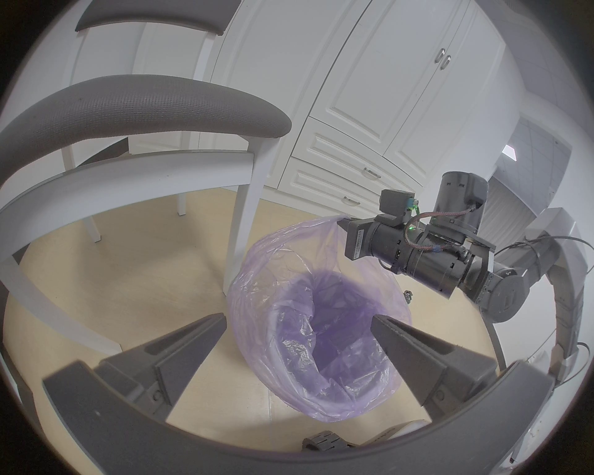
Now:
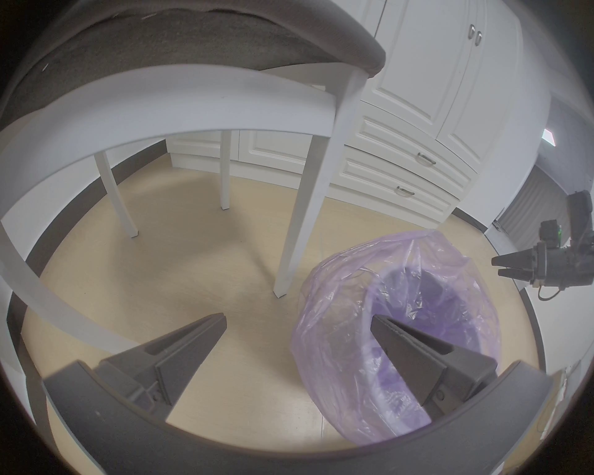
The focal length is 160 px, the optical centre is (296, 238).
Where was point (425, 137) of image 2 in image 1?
[372, 154]
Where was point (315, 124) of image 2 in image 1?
[236, 177]
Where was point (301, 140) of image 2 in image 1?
hidden
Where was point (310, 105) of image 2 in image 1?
[230, 166]
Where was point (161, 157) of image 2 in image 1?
[122, 155]
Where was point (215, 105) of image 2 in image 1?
[164, 182]
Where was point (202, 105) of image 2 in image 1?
[156, 183]
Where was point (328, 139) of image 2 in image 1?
[248, 185]
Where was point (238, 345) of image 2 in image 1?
hidden
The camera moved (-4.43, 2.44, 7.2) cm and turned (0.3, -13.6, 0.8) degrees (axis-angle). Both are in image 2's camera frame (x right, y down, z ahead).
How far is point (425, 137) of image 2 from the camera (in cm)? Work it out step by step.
Same point in image 1: (372, 154)
Lens distortion: too large to triangulate
Estimated depth ~ 48.1 cm
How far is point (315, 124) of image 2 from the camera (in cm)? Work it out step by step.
Same point in image 1: (236, 177)
Lens distortion: too large to triangulate
Estimated depth ~ 11.4 cm
